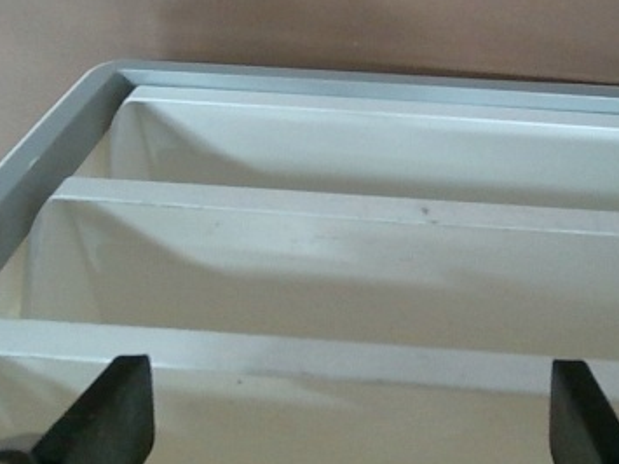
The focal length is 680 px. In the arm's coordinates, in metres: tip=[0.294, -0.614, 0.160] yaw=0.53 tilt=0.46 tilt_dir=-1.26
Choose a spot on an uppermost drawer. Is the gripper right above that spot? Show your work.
Uppermost drawer: pixel (408, 363)
Spot straight below the gripper: (356, 379)
Gap right in the picture ≈ 0.012 m
Gap up in the picture ≈ 0.001 m
Picture right, in the arm's axes = (cos(yaw), sin(yaw)) = (cos(0.53), sin(0.53)) = (0.863, 0.506)
Picture up, in the arm's axes = (-sin(yaw), cos(yaw)) = (-0.506, 0.863)
Move = gap right * picture right + gap up * picture up = 0.012 * (0.863, 0.506) + 0.001 * (-0.506, 0.863) = (0.010, 0.007) m
New position = tip + move = (0.294, -0.614) + (0.010, 0.007) = (0.304, -0.607) m
Distance to move = sqrt(0.010^2 + 0.007^2) = 0.012 m
Lined up (within 0.02 m)? 0.012 < 0.02, so yes
